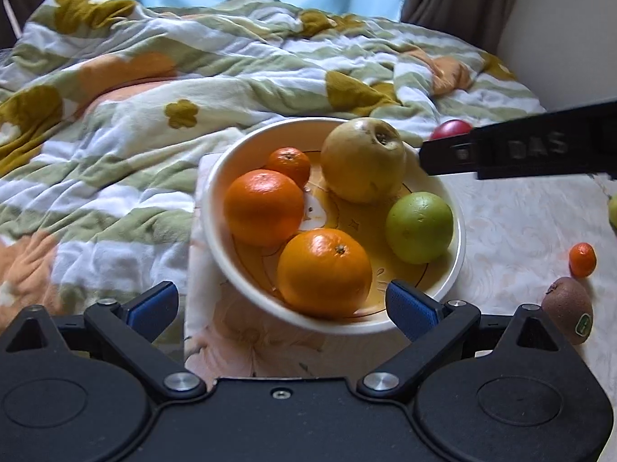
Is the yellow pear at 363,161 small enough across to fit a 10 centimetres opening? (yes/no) yes
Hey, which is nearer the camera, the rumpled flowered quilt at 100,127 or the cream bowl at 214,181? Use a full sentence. Between the rumpled flowered quilt at 100,127 and the cream bowl at 214,181, the one more in the foreground is the cream bowl.
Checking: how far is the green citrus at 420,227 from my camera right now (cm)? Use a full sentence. The green citrus at 420,227 sits 21.0 centimetres from the camera.
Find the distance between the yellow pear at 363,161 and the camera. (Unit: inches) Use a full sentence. The camera is separated from the yellow pear at 363,161 by 9.4 inches.
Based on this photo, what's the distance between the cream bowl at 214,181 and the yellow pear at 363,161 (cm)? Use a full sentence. As the crow flies, the cream bowl at 214,181 to the yellow pear at 363,161 is 11.0 centimetres.
